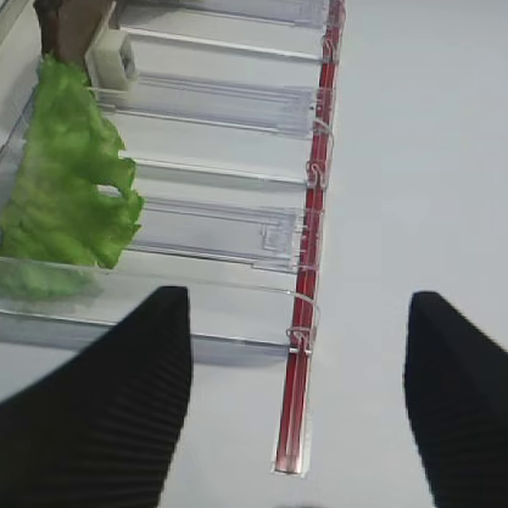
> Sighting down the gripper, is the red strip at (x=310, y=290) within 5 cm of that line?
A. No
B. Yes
A. No
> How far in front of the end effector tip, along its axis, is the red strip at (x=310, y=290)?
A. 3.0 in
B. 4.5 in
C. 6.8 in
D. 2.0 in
C. 6.8 in
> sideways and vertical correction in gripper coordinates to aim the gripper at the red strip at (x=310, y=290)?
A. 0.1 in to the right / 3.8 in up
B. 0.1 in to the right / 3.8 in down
B. 0.1 in to the right / 3.8 in down
